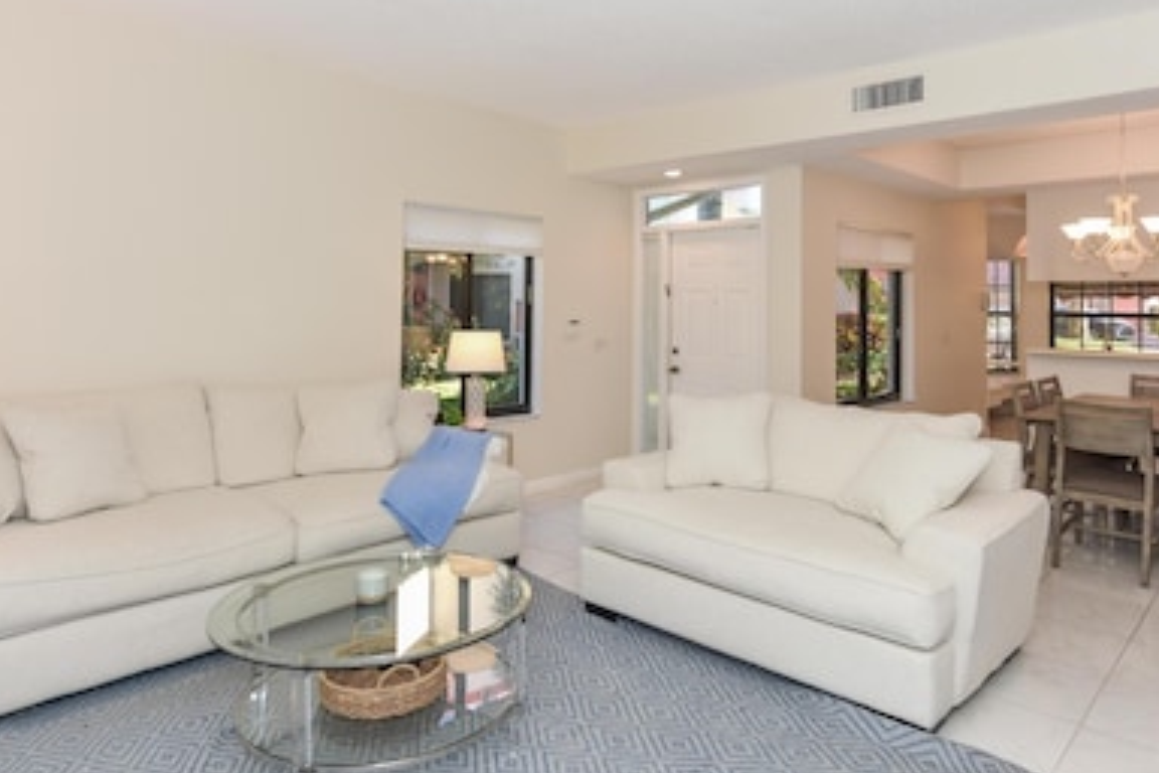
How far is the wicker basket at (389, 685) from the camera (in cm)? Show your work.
Endpoints: (318, 700), (446, 684)
True size ≈ 37.7 cm
Size in pixels = sqrt((446 - 318)^2 + (700 - 684)^2) = 129 px
Focal length ≈ 810 px
Depth = focal length * true size / size in pixels = 810 * 37.7 / 129 = 236.7 cm
